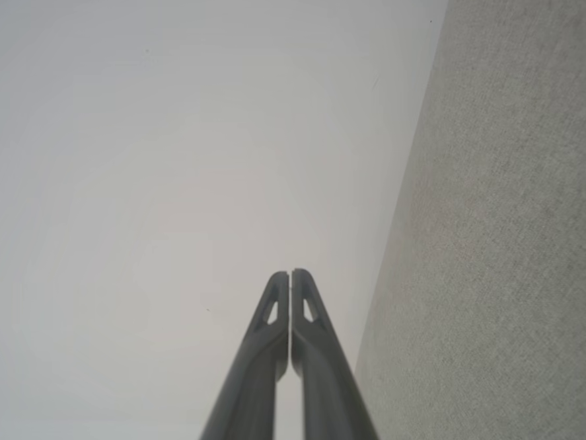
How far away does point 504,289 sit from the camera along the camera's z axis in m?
0.20

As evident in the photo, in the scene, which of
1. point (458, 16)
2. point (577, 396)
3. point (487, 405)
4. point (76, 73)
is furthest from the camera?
point (76, 73)

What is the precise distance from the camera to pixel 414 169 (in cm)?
35.8

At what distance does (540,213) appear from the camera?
0.562 feet

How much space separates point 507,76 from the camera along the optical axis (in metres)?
0.20

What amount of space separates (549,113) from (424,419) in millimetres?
268

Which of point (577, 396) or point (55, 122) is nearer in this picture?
point (577, 396)

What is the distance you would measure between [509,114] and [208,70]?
0.37 m

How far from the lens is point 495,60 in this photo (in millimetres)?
218

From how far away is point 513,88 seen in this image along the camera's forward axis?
0.644 ft

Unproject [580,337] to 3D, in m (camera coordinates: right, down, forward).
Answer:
(0.132, 0.054, 0.146)

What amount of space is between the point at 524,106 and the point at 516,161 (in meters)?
0.03

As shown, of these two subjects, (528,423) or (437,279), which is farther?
(437,279)

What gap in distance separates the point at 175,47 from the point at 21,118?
238mm

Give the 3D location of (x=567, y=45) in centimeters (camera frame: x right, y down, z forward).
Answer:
(13.6, -8.6, 15.8)

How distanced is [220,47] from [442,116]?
0.990 ft

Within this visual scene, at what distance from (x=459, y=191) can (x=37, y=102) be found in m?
0.52

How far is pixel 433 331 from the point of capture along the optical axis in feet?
0.92

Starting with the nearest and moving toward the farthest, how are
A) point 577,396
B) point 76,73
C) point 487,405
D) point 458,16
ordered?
point 577,396
point 487,405
point 458,16
point 76,73

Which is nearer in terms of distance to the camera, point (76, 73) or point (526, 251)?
point (526, 251)

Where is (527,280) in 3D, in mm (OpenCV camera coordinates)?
(129, 33, 178)

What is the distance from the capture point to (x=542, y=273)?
16.8 cm

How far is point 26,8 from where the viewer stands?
37.5cm
